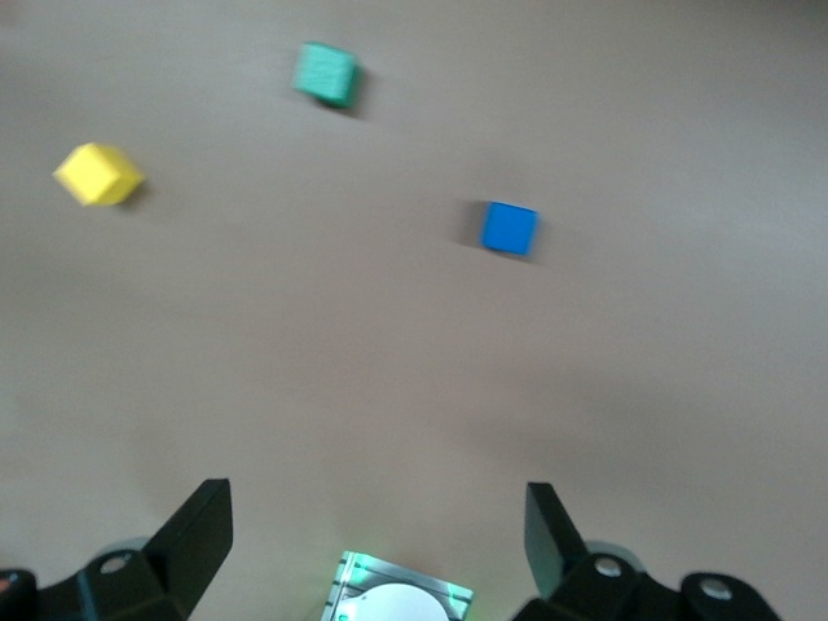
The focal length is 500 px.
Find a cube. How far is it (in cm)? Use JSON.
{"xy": [510, 225], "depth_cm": 54.3}
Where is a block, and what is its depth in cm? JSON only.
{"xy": [98, 175], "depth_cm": 56.2}
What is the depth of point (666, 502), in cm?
64.9
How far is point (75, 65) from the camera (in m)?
0.588
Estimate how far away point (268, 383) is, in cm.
65.9
